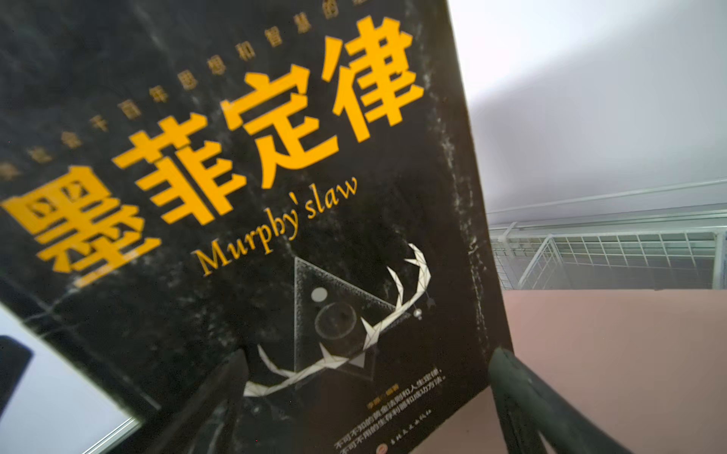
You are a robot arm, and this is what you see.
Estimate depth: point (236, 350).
10 centimetres

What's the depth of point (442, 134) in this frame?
10 centimetres

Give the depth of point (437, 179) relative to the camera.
11 centimetres

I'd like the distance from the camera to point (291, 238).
9 centimetres

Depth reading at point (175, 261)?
8 centimetres

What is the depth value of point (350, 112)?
9 centimetres

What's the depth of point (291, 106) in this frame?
8 centimetres

